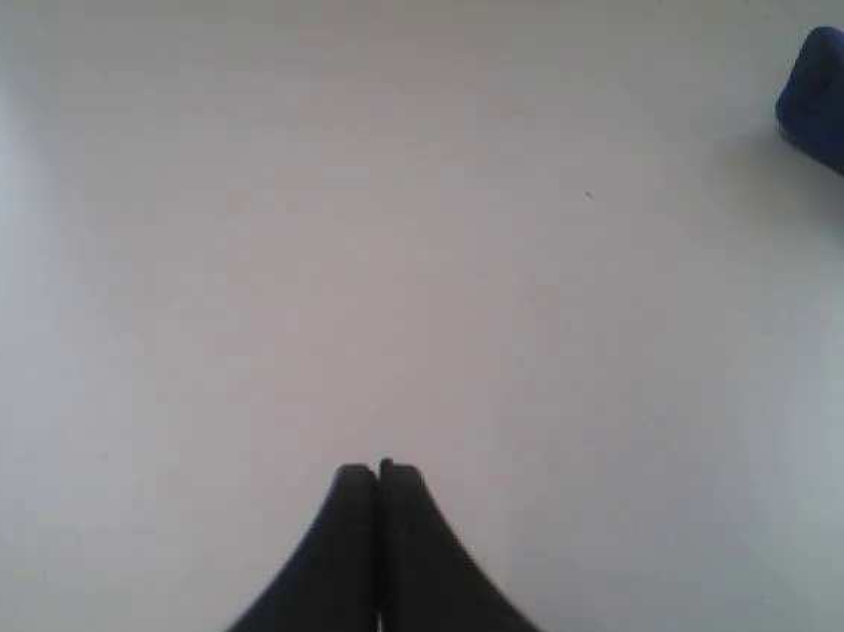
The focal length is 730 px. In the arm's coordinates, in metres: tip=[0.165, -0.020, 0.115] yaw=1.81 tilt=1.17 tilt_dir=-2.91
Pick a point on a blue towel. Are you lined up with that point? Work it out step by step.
Blue towel: at (809, 110)
Going straight down, the gripper lands: below the picture
Error right in the picture ≈ 0.252 m
Error up in the picture ≈ 0.324 m
Picture right, in the arm's axes = (cos(yaw), sin(yaw)) = (cos(1.81), sin(1.81)) = (-0.237, 0.972)
Picture up, in the arm's axes = (-sin(yaw), cos(yaw)) = (-0.972, -0.237)
Move = error right × picture right + error up × picture up = 0.252 × (-0.237, 0.972) + 0.324 × (-0.972, -0.237) = (-0.375, 0.168) m
New position = tip + move = (0.165, -0.020) + (-0.375, 0.168) = (-0.210, 0.148) m
Length of the move = √((-0.375)² + 0.168²) = 0.411 m
Lined up (within 0.02 m)? 0.411 ≥ 0.02, so no
